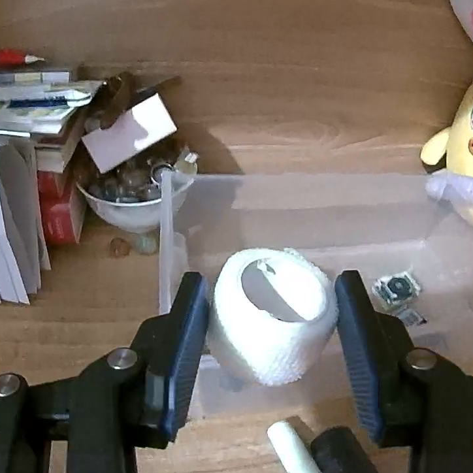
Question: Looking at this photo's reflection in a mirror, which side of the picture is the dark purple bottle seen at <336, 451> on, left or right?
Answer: Left.

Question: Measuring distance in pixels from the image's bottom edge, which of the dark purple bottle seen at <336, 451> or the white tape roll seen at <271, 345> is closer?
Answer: The dark purple bottle.

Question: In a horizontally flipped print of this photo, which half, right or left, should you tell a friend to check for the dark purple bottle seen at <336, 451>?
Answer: Left.

